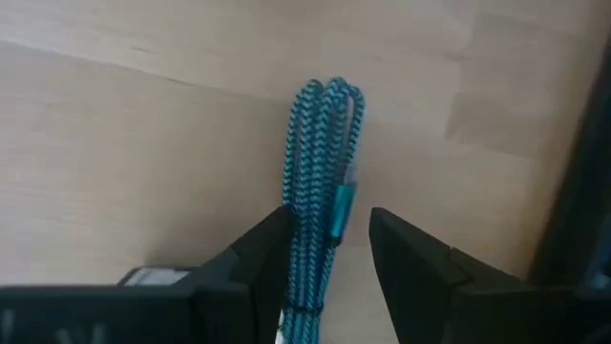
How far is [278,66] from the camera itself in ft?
0.343

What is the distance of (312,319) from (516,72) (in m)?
0.113

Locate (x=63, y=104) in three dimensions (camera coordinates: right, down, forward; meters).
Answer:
(-0.081, -0.023, 0.104)

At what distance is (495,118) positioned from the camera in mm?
110

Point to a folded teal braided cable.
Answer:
(320, 182)

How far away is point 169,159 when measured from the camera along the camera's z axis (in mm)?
108

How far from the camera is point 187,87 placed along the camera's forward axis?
105 millimetres

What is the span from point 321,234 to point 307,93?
0.047 m

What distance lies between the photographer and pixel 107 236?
11.2 centimetres

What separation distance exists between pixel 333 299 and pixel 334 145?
0.198 ft

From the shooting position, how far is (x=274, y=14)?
10.2cm

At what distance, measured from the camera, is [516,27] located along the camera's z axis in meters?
0.105

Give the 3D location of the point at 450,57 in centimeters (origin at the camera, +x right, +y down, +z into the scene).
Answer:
(5.0, -4.0, 10.6)

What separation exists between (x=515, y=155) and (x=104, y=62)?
147 mm

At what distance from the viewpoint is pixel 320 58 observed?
4.12 inches
